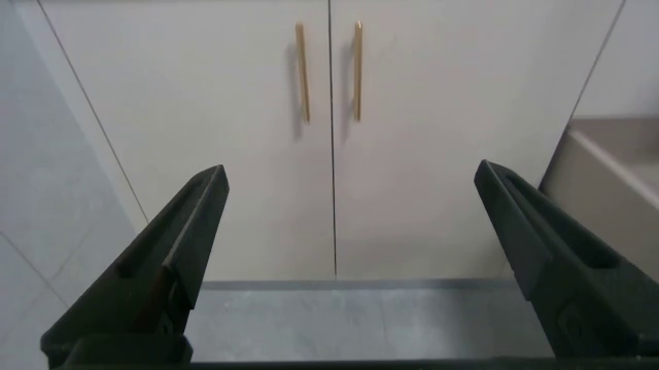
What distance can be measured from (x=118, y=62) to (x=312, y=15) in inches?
11.90

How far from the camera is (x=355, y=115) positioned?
0.53 meters

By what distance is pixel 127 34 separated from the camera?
0.47 meters

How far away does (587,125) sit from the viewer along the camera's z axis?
1.859 ft

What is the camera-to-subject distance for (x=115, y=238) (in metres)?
0.66

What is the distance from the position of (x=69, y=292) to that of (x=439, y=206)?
0.68 metres

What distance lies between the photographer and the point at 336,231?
72.3cm

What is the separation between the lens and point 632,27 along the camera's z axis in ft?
1.54

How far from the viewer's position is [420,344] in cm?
79.1

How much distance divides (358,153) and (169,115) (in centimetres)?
32.8

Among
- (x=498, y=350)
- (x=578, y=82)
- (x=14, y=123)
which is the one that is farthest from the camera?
(x=498, y=350)

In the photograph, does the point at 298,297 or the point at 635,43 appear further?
the point at 298,297

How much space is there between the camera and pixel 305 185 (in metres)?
0.64

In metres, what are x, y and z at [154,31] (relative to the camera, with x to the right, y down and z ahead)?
(-0.249, -0.227, 0.471)

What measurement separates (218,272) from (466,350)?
0.61 meters

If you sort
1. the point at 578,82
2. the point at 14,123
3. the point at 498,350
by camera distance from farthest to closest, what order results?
the point at 498,350 → the point at 578,82 → the point at 14,123

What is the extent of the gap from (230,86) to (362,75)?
0.21 m

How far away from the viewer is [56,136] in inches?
20.47

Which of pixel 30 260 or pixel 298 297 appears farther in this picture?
pixel 298 297

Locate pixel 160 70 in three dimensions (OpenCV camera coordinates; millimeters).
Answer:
(-259, -183, 506)

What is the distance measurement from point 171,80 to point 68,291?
15.34 inches

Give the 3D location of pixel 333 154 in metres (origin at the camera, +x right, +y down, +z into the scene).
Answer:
(0.007, -0.063, 0.602)

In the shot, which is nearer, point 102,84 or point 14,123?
point 14,123
